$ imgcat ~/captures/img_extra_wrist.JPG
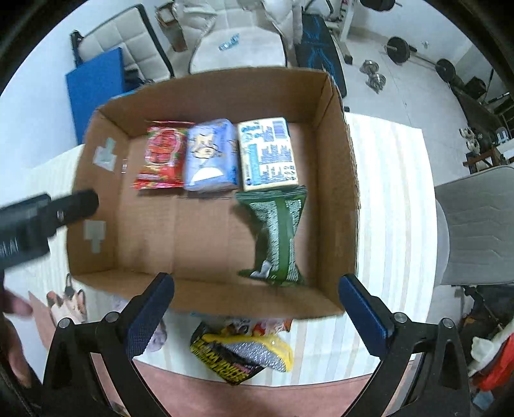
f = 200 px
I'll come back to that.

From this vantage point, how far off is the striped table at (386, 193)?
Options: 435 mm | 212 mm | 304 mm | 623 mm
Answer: 304 mm
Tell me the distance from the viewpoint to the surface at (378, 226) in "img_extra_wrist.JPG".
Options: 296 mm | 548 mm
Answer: 296 mm
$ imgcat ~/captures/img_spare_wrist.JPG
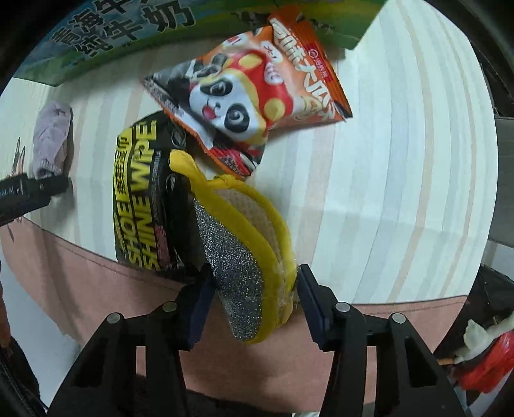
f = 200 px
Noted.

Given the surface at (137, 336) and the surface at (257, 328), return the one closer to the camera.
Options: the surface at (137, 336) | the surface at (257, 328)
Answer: the surface at (137, 336)
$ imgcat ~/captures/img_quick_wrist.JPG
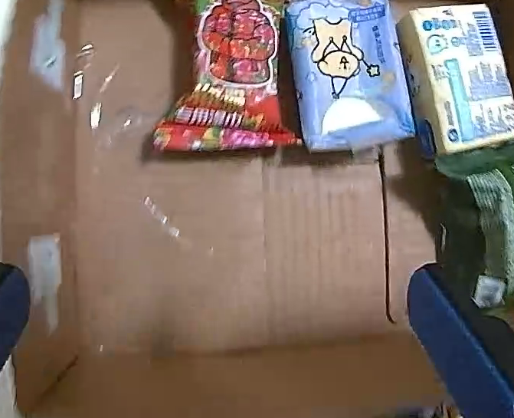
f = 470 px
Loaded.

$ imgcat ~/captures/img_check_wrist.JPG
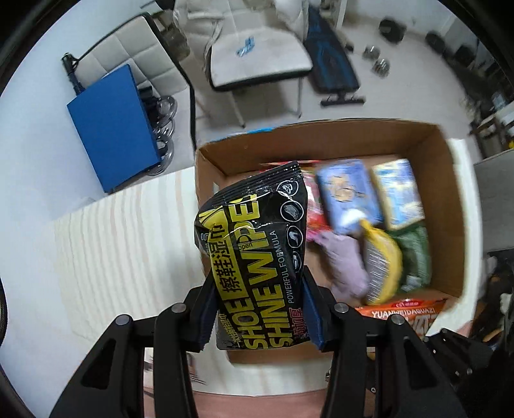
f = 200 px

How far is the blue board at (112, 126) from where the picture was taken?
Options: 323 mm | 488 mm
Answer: 488 mm
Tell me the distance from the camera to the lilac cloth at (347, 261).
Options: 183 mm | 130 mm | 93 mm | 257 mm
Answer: 257 mm
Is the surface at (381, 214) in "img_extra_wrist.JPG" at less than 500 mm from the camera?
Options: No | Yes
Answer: Yes
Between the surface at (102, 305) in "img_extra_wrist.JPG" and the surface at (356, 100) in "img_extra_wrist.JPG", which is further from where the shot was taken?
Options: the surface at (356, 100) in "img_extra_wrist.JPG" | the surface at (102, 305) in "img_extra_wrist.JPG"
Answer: the surface at (356, 100) in "img_extra_wrist.JPG"
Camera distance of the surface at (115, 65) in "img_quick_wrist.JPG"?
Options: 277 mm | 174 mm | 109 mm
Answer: 277 mm
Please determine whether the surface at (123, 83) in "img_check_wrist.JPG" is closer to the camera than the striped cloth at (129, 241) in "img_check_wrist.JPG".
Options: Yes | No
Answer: No
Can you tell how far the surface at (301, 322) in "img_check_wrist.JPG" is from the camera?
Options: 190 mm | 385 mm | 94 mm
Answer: 94 mm
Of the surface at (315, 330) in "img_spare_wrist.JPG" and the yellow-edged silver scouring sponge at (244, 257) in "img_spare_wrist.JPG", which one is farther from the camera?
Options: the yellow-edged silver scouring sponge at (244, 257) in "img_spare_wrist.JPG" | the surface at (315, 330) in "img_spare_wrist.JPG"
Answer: the yellow-edged silver scouring sponge at (244, 257) in "img_spare_wrist.JPG"
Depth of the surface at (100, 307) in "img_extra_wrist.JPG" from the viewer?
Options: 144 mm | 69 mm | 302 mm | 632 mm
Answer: 302 mm
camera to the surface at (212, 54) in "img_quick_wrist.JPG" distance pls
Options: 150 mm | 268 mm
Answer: 268 mm
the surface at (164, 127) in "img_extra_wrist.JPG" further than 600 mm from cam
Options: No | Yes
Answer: No
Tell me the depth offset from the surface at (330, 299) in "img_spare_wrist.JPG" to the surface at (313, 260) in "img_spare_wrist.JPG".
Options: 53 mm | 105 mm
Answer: 53 mm
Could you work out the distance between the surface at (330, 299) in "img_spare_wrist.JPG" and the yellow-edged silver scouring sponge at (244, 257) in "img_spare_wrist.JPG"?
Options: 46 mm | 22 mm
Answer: 46 mm
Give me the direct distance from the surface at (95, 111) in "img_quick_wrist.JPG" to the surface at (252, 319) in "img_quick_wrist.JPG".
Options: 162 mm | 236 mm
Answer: 162 mm
